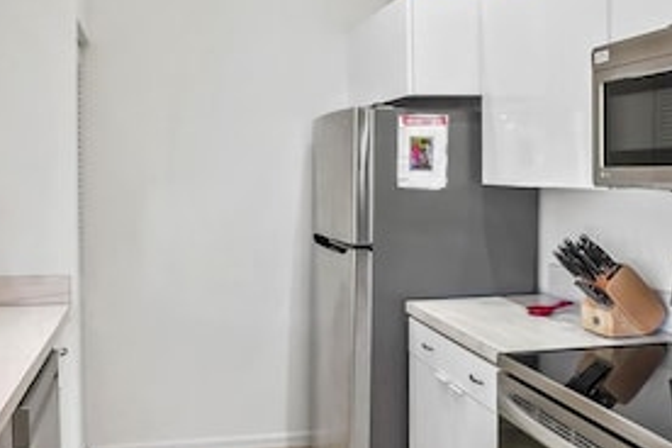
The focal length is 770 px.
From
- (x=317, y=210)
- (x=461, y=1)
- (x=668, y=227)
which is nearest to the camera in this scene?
(x=668, y=227)

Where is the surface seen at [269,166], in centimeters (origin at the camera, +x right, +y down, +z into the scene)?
(-32, -28, 362)

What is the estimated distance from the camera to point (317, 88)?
3632mm

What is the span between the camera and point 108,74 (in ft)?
11.2

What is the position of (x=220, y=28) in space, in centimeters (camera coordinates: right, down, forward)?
(-54, -92, 351)

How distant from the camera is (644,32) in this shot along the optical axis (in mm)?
1860

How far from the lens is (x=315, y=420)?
3558mm

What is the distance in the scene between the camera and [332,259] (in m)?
3.14

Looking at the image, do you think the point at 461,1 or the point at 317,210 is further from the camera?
the point at 317,210

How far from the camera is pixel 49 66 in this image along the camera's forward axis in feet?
9.28

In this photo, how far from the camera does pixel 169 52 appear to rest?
3.47 meters

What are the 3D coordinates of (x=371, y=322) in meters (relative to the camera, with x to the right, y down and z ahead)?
(0.12, 0.35, 2.87)

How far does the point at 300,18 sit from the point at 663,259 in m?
2.01

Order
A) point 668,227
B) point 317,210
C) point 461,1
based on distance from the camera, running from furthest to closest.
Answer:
point 317,210, point 461,1, point 668,227

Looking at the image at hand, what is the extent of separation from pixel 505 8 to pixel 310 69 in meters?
1.26

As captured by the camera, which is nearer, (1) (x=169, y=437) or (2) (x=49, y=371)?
(2) (x=49, y=371)

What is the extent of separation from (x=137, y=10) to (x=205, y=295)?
4.44 feet

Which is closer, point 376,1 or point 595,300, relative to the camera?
point 595,300

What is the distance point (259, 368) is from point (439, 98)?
1.56 m

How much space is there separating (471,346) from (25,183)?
174cm

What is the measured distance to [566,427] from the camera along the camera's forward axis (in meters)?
1.78

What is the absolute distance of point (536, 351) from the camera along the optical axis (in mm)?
2111

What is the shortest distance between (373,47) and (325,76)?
513 mm
